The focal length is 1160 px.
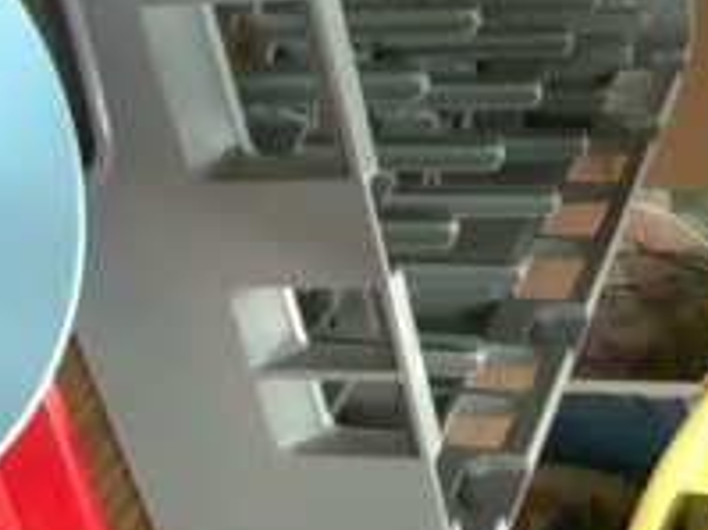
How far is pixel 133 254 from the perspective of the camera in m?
0.34

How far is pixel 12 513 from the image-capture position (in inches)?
13.56

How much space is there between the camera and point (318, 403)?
36.5 cm

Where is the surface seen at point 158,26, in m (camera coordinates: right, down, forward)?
(-0.046, -0.059, 0.300)

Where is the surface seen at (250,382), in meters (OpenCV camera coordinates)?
(-0.027, 0.033, 0.357)

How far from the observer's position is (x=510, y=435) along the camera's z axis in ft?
1.49

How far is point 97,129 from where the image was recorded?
1.049 feet

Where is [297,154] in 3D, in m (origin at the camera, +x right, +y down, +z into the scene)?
(-0.014, -0.029, 0.313)

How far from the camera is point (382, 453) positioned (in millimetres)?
359

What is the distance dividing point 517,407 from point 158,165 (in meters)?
0.20

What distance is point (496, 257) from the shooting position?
461mm

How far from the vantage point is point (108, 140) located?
0.32 metres

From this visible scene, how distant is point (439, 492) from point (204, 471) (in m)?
0.07

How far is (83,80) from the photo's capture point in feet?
1.02
